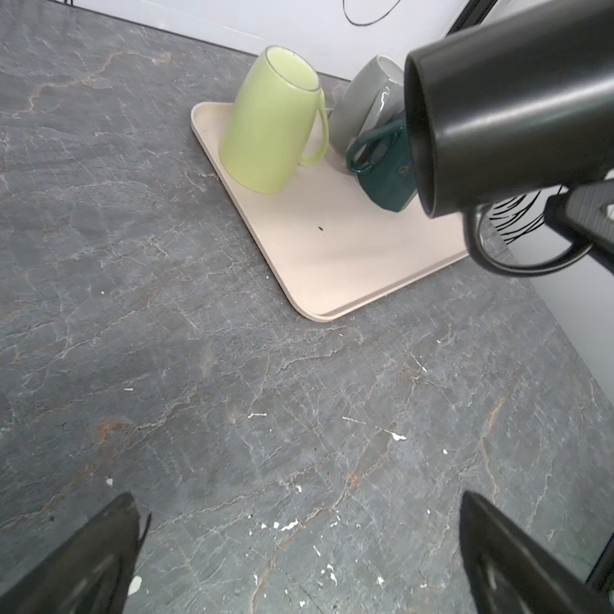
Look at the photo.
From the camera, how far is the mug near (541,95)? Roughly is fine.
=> 147 millimeters
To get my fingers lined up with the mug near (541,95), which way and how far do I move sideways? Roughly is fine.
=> 103 millimeters right
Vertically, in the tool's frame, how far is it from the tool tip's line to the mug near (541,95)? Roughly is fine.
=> 98 millimeters up
